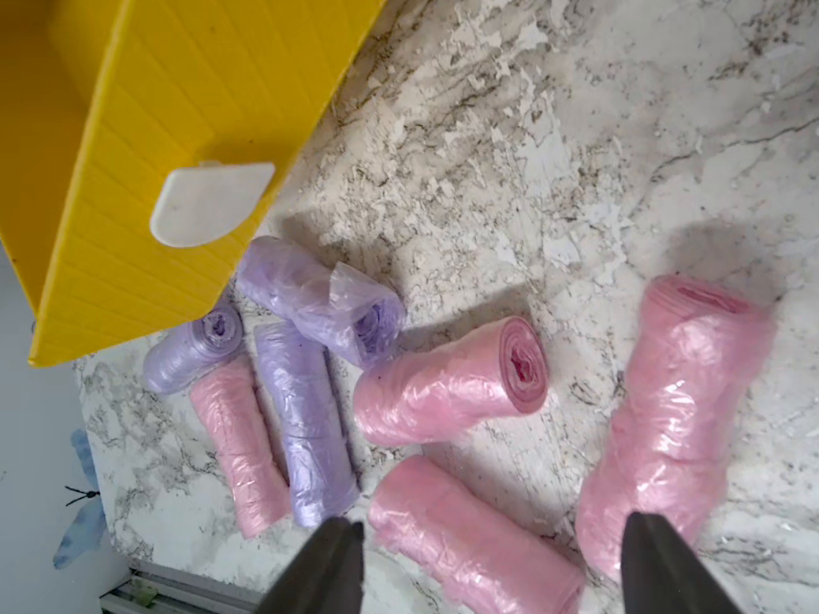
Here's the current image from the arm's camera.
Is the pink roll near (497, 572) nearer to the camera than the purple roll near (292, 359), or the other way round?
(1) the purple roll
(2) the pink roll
(2)

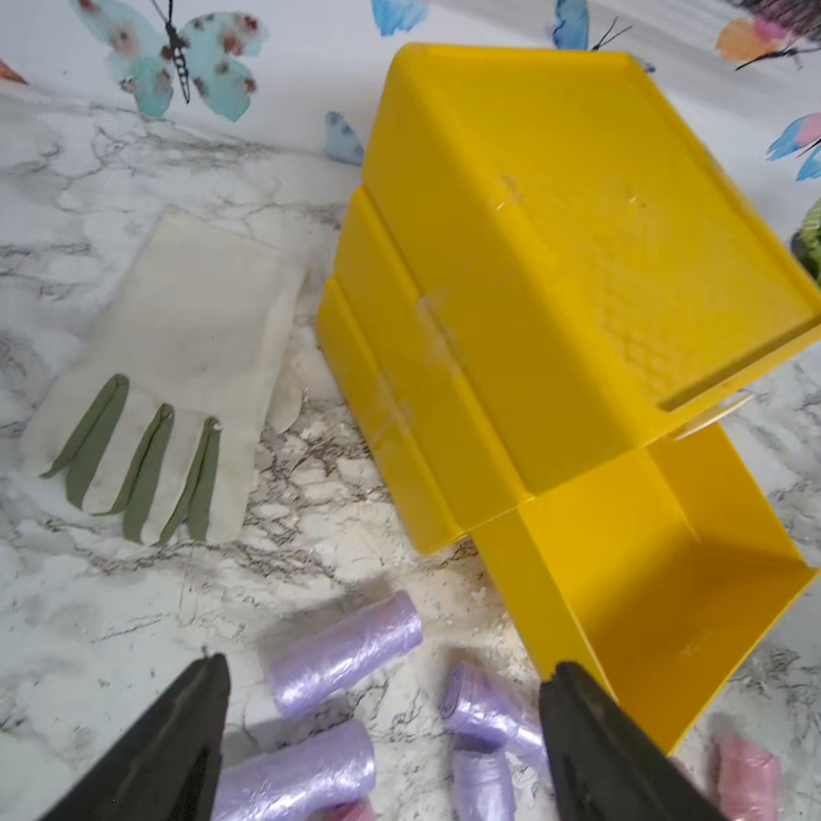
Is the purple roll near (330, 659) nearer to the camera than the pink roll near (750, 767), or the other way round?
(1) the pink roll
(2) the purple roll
(2)

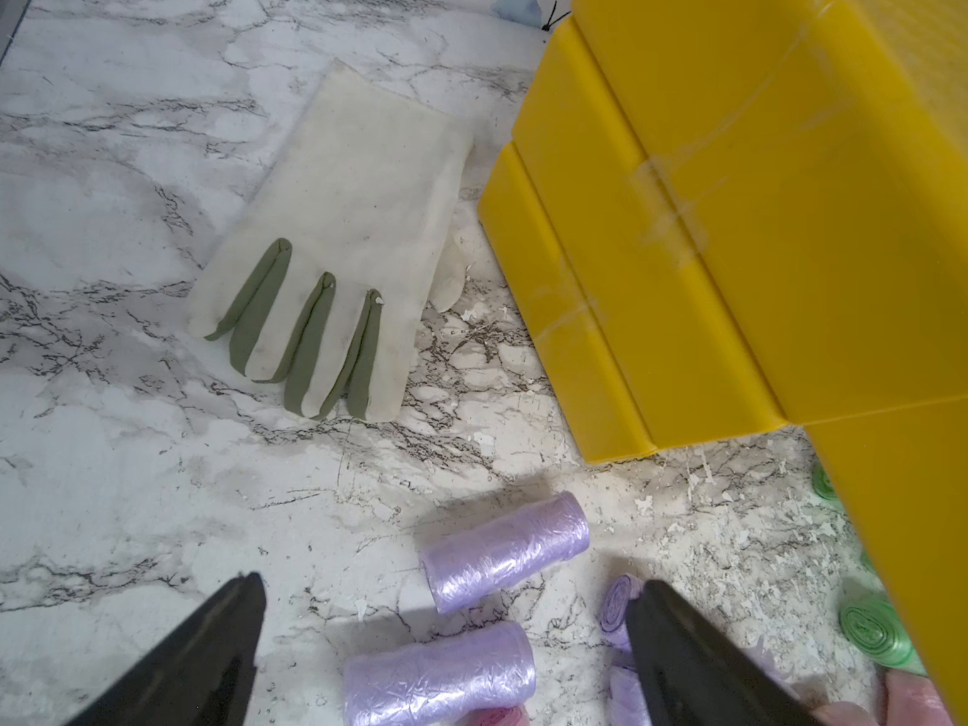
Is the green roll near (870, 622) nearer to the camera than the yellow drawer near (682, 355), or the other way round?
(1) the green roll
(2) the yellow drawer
(2)

